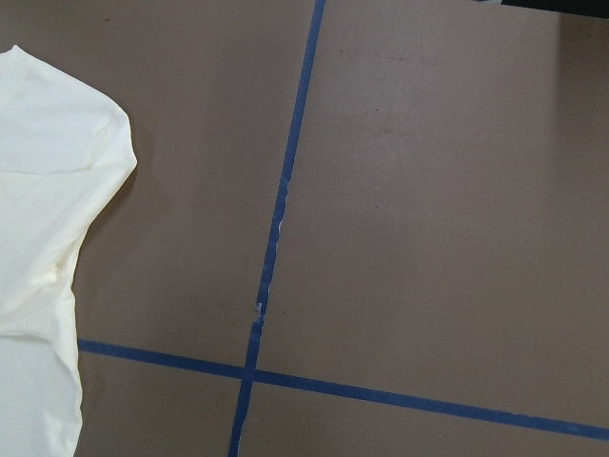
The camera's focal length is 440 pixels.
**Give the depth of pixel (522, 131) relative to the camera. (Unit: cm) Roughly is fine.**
42 centimeters from the camera.

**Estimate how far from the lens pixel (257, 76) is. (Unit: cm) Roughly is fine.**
44 centimeters or so.

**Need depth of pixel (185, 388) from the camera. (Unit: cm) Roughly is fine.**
Estimated at 38 centimeters.

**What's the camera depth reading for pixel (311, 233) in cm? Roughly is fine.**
The camera is 41 centimeters from pixel (311, 233).

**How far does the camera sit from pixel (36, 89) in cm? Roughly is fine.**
Close to 44 centimeters.

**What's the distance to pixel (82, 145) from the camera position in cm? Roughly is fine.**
The camera is 43 centimeters from pixel (82, 145).

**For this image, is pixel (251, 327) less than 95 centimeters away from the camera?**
yes

